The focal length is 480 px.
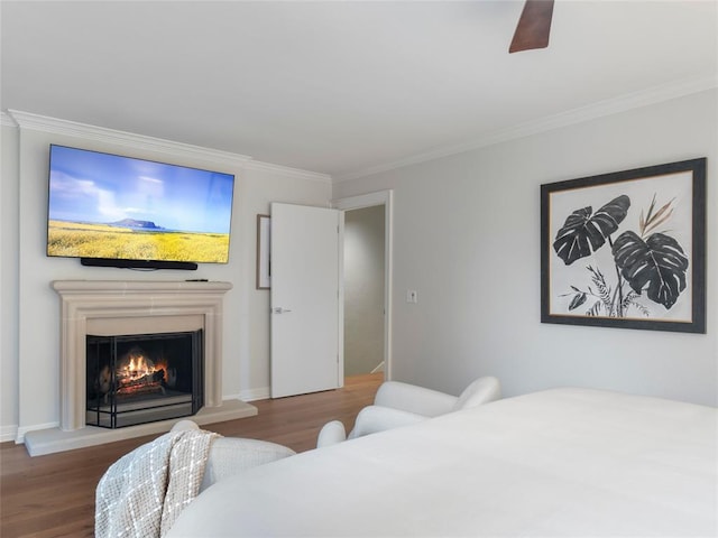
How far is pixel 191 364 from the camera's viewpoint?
4.31 metres

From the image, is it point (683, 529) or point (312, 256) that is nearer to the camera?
point (683, 529)

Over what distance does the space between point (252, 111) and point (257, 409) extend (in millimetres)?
2659

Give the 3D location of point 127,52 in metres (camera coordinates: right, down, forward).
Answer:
(-1.21, -1.13, 2.49)

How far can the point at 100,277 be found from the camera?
3.87 m

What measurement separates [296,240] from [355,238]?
1748 millimetres

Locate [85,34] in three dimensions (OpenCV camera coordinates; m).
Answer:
(-1.32, -1.14, 2.31)

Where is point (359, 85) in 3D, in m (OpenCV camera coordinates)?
(0.00, -1.11, 2.90)

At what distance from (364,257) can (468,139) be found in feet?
10.1

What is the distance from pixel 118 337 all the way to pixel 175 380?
2.53 ft

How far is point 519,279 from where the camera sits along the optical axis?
365cm

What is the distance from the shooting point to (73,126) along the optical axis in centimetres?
368

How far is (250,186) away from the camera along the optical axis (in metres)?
4.91

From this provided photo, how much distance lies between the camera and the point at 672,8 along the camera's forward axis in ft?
6.82

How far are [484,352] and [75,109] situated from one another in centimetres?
354

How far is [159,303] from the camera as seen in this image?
403 cm

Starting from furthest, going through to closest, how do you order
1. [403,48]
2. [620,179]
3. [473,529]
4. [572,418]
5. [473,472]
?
[620,179]
[403,48]
[572,418]
[473,472]
[473,529]

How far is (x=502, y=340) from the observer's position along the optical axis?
375 centimetres

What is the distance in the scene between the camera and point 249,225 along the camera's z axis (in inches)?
193

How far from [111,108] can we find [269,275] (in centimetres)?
219

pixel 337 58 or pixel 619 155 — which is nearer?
pixel 337 58

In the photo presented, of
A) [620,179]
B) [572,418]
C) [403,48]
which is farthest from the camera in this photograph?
[620,179]

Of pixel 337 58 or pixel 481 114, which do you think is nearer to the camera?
pixel 337 58
